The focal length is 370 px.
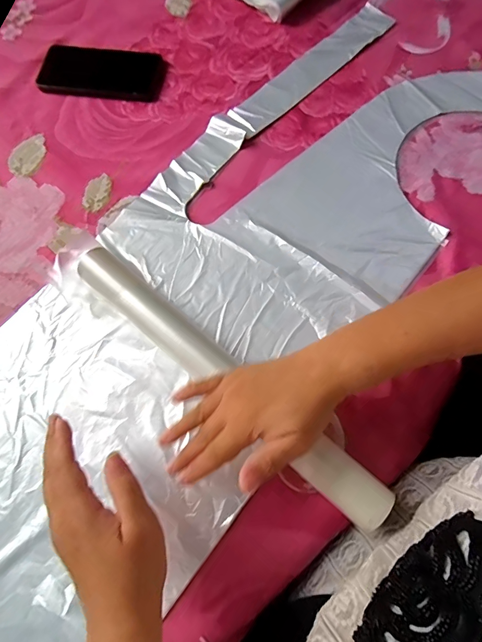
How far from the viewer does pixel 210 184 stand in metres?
0.443

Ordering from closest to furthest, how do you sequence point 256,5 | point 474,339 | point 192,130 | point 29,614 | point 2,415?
1. point 474,339
2. point 29,614
3. point 2,415
4. point 192,130
5. point 256,5

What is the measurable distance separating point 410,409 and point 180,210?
32.6 cm

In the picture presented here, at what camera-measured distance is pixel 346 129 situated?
1.501 feet

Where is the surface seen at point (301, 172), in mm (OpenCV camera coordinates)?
(73, -178, 446)

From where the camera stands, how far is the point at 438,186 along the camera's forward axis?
430 millimetres

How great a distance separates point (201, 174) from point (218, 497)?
0.354m

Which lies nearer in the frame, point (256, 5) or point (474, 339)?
point (474, 339)

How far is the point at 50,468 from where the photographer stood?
25.9cm

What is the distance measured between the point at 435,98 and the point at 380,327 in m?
0.367

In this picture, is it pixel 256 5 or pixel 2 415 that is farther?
pixel 256 5

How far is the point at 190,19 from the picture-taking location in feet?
1.748

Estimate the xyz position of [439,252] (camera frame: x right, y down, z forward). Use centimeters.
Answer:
(21.4, -7.4, 40.1)

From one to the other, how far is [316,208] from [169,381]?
0.254 meters

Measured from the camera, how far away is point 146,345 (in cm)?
38.1

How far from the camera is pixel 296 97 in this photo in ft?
1.557

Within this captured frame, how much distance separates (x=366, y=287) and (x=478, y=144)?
240mm

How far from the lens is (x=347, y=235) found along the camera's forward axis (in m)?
0.417

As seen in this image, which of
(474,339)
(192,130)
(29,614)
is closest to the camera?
(474,339)

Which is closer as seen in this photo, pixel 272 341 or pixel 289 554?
pixel 289 554

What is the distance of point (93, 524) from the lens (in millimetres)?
235

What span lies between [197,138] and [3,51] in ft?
1.087

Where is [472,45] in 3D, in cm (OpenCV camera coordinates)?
(30.5, -36.3, 49.0)
